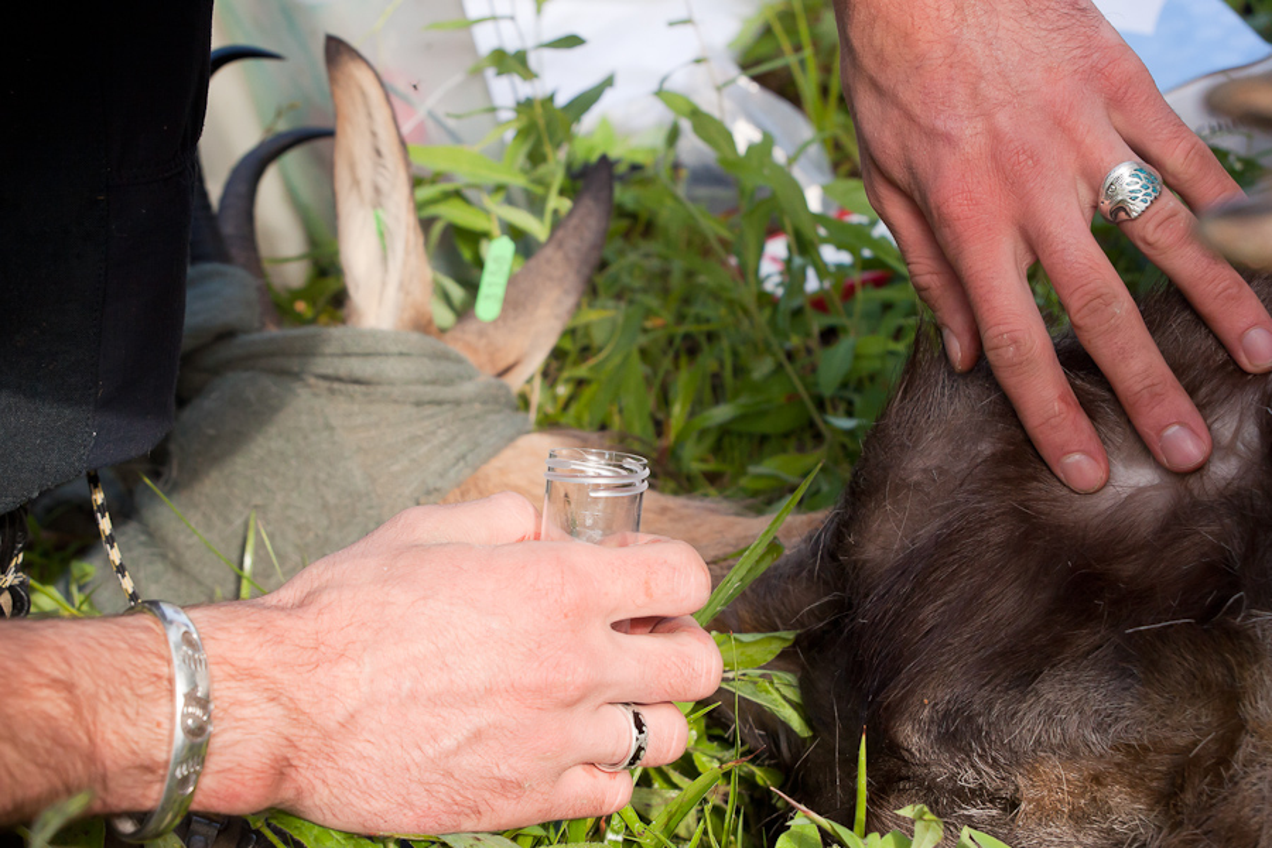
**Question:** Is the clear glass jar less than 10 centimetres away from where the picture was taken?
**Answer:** No.

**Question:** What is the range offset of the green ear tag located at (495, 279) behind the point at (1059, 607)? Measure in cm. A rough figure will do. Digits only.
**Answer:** 21

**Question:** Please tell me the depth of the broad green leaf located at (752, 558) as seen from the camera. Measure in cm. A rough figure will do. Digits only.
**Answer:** 38

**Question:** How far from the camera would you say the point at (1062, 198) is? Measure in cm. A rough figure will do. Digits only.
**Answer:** 36

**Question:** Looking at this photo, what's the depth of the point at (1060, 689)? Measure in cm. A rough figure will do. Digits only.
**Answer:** 34

